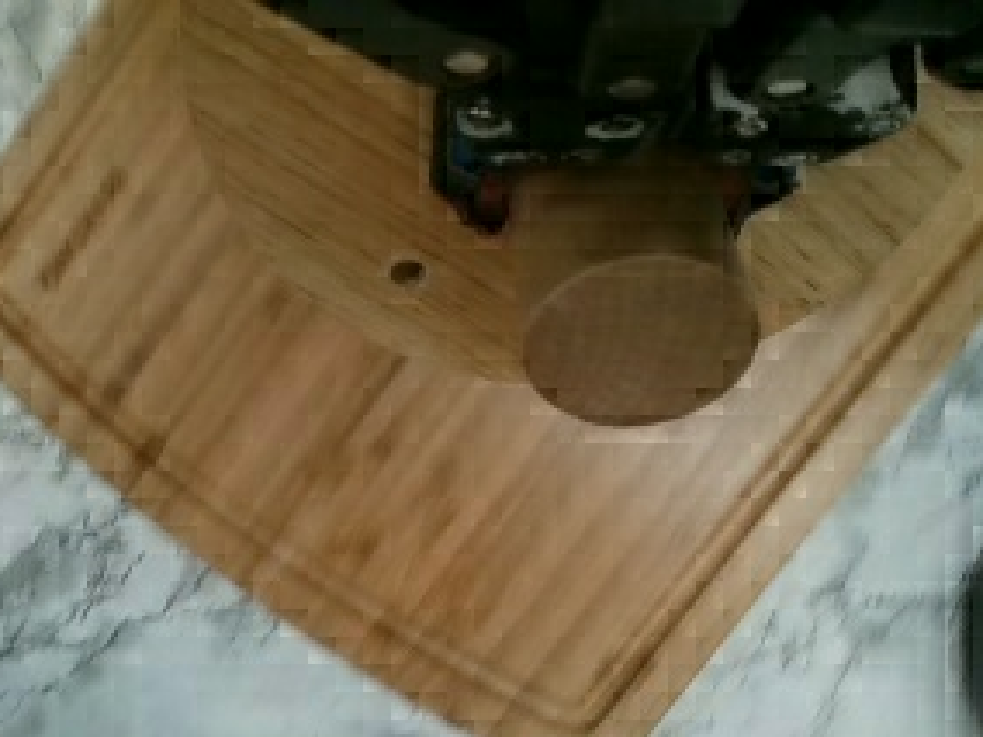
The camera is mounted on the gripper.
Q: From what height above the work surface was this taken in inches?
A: 14.5 inches.
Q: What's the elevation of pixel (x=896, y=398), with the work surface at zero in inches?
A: 0.6 inches.
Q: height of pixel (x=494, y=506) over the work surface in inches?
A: 0.8 inches.
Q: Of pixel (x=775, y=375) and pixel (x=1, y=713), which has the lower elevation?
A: Pixel (x=1, y=713).
